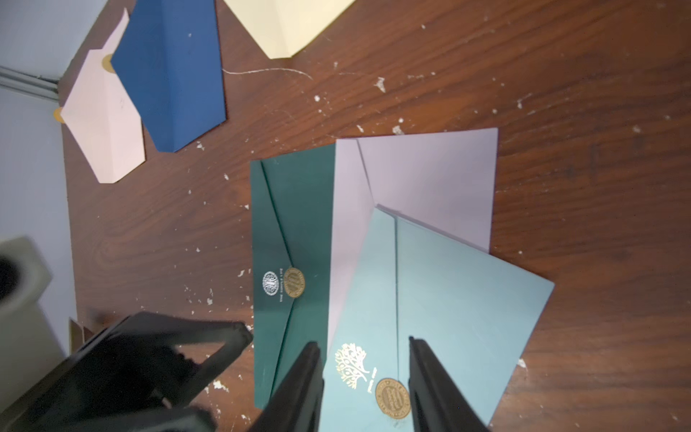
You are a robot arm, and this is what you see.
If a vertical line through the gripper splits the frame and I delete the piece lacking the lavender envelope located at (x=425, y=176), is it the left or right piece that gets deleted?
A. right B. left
B.
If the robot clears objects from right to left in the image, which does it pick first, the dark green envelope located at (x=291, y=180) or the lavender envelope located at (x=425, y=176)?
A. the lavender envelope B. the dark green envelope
A.
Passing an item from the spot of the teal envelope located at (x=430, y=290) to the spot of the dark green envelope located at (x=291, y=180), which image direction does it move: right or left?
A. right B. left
B.
